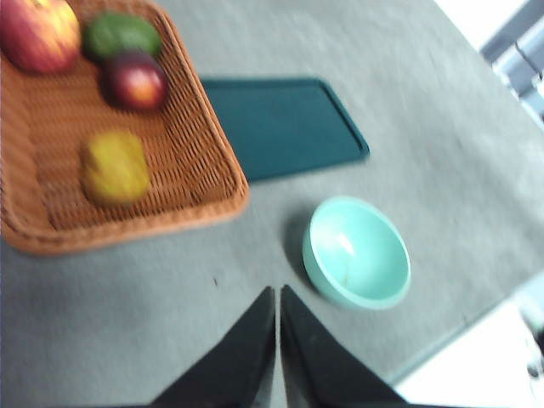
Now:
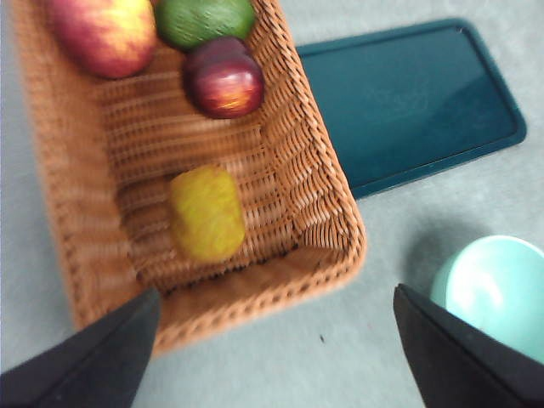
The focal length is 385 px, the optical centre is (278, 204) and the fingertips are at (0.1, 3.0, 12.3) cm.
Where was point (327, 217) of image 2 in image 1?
[218, 177]
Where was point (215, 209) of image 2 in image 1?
[124, 155]
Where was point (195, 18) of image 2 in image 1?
[114, 36]
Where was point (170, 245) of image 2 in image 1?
[80, 197]
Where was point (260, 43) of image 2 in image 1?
[164, 60]
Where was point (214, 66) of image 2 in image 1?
[127, 65]
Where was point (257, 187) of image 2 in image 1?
[160, 163]
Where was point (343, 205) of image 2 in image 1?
[231, 166]
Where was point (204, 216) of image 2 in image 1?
[115, 159]
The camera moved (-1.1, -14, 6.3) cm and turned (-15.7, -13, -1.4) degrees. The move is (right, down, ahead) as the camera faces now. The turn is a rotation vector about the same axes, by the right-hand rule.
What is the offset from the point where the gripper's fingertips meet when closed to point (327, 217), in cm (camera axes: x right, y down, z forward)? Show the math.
Match in image 1: (218, 177)
Lens distortion: small
Without the rotation = (218, 177) rotated by (15.7, 13, 1.4) degrees = (308, 66)
Shift in y = 66 − 217 = -151 px
Pixels from centre = 66 − 204 = -138 px
Depth = (focal length × move down − pixels from centre × move ahead) ÷ shift = (385 × (-14) − (-138) × 6.3) ÷ (-151) = (-5390 − (-869.4)) ÷ (-151) = -4520.6 ÷ (-151) = 29.9 cm
Right of the camera = (x − centre x) × depth ÷ focal length = (327 − 278) × 29.9 ÷ 385 = 3.8 cm
Down from the camera = (y − centre y) × depth ÷ focal length = (217 − 204) × 29.9 ÷ 385 = 1.0 cm
Offset = (right, down, depth) − fingertips = (3.8, 1.0, 29.9) − (0.1, 3.0, 12.3) = (3.7, -2.0, 17.6) cm
Is that point where the fingertips would close? no
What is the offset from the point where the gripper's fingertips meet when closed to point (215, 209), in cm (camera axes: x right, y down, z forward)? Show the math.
Match in image 1: (124, 155)
Lens distortion: small
Without the rotation = (124, 155) rotated by (15.7, 13, 1.4) degrees = (214, 45)
Shift in y = 45 − 209 = -164 px
Pixels from centre = 45 − 204 = -159 px
Depth = (focal length × move down − pixels from centre × move ahead) ÷ shift = (385 × (-14) − (-159) × 6.3) ÷ (-164) = (-5390 − (-1001.7)) ÷ (-164) = -4388.3 ÷ (-164) = 26.8 cm
Right of the camera = (x − centre x) × depth ÷ focal length = (215 − 278) × 26.8 ÷ 385 = -4.4 cm
Down from the camera = (y − centre y) × depth ÷ focal length = (209 − 204) × 26.8 ÷ 385 = 0.3 cm
Offset = (right, down, depth) − fingertips = (-4.4, 0.3, 26.8) − (0.1, 3.0, 12.3) = (-4.5, -2.7, 14.5) cm
Is that point where the fingertips would close? no
